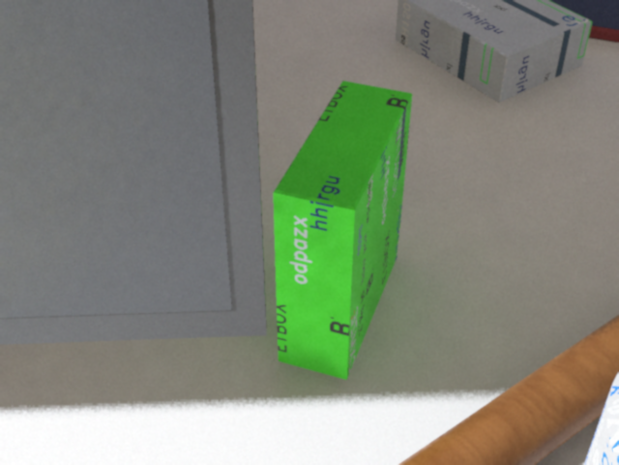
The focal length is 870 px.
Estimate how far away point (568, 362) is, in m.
0.304
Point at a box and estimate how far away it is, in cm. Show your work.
Pixel: (495, 41)
Edges: (413, 51), (585, 51)
Size in pixels = 585 - 413 = 172 px
Physical size ≈ 9.8 cm
Depth = focal length × physical size / size in pixels = 870 × 9.8 / 172 = 49.6 cm
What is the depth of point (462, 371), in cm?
33.3
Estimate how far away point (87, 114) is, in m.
0.193
